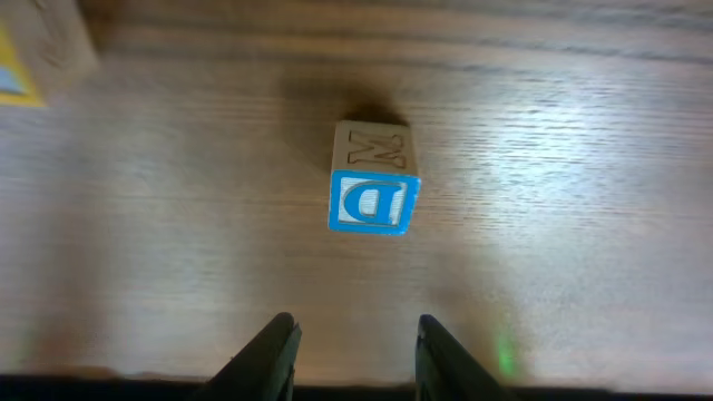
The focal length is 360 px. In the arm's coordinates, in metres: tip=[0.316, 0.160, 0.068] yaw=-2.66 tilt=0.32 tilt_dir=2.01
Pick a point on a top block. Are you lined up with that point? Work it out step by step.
Top block: pixel (374, 170)
Where the gripper would land: (355, 208)
Offset right in the image ≈ 0.007 m
Offset up in the image ≈ 0.017 m
Image right, in the arm's axes = (cos(yaw), sin(yaw)) = (cos(-2.66), sin(-2.66)) = (-0.886, -0.463)
Image up, in the arm's axes = (-sin(yaw), cos(yaw)) = (0.463, -0.886)
Move = offset right × image right + offset up × image up = 0.007 × (-0.886, -0.463) + 0.017 × (0.463, -0.886) = (0.002, -0.018) m
New position = tip + move = (0.316, 0.160) + (0.002, -0.018) = (0.318, 0.142) m
Distance to move = √(0.002² + (-0.018)²) = 0.018 m
Lined up (within 0.02 m)? 0.018 < 0.02, so yes
